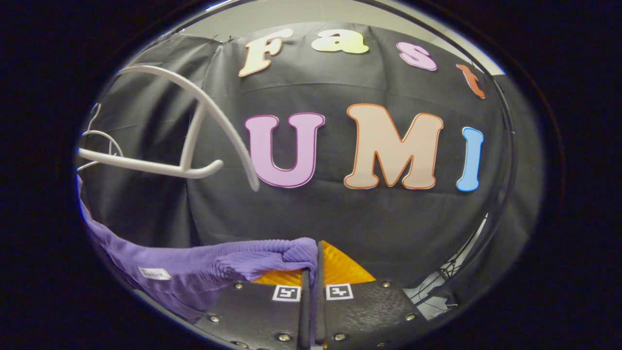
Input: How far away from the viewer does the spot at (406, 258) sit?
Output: Somewhere near 18.6 inches.
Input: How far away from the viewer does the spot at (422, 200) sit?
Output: Somewhere near 17.2 inches.
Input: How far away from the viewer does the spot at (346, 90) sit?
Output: Somewhere near 16.5 inches.
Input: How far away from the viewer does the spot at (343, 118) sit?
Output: Somewhere near 17.3 inches.
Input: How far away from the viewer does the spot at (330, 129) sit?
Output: Somewhere near 17.9 inches.
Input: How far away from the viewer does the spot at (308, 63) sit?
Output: Somewhere near 17.0 inches.
